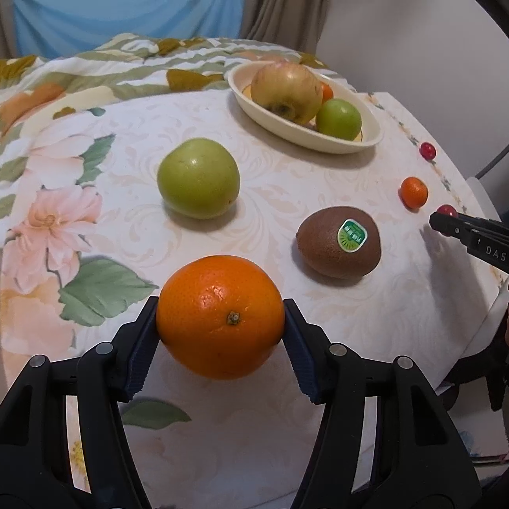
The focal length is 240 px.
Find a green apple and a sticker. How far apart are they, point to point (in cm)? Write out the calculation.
Green apple: at (198, 177), depth ≈ 14.1 cm
Sticker: at (353, 235), depth ≈ 13.5 cm
Gap across the image ≈ 10.2 cm
Depth gap = 14.1 - 13.5 = 0.6 cm
Straight-line distance = √(gap across the image² + depth gap²) = √(10.2² + 0.6²) = 10.2 cm
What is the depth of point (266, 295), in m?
0.10
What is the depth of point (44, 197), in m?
0.17
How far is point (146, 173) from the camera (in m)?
0.19
